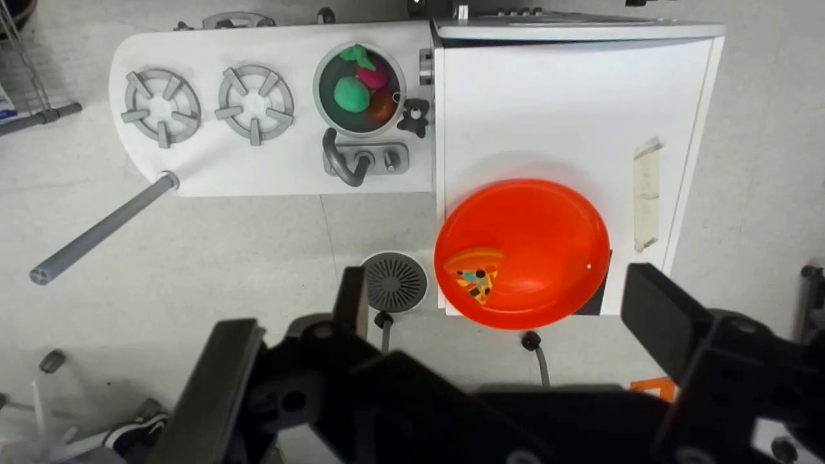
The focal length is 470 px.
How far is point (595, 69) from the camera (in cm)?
43.3
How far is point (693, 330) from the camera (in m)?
0.12
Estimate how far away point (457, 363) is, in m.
1.68
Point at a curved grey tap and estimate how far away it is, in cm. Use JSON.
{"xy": [353, 178], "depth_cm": 73.3}
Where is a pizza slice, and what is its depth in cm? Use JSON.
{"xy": [474, 265], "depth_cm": 51.2}
